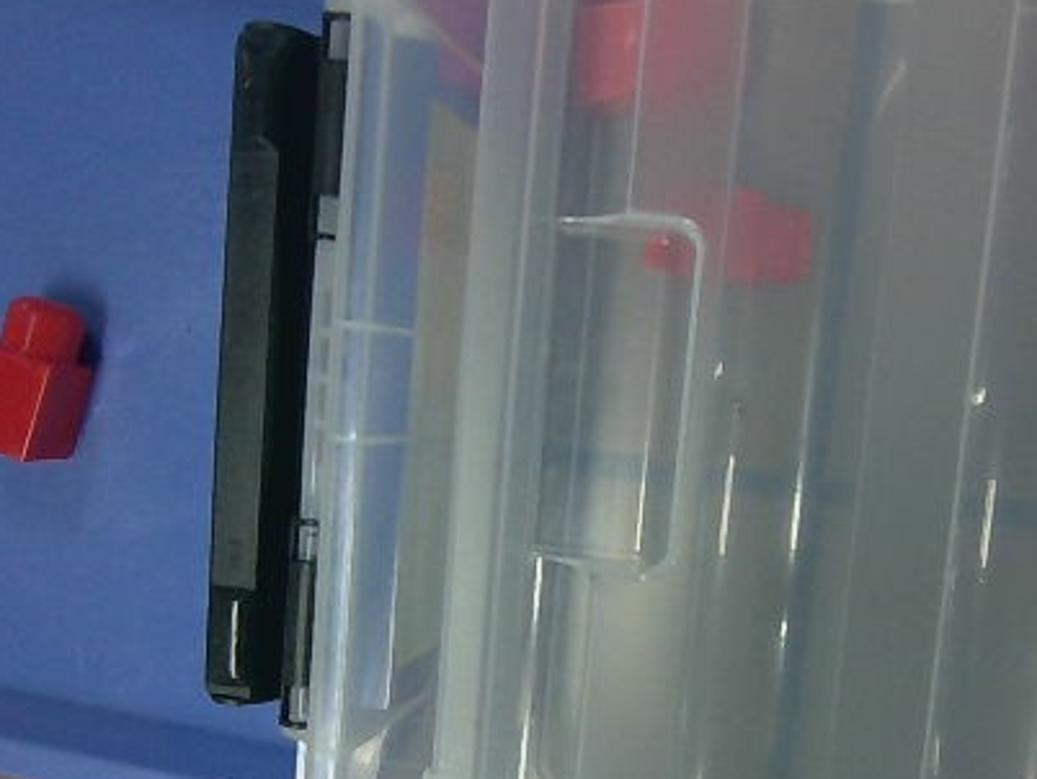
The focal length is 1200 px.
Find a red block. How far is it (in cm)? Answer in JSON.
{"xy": [21, 401], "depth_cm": 43.5}
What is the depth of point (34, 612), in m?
0.475
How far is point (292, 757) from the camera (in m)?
0.472
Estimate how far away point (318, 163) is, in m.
0.295
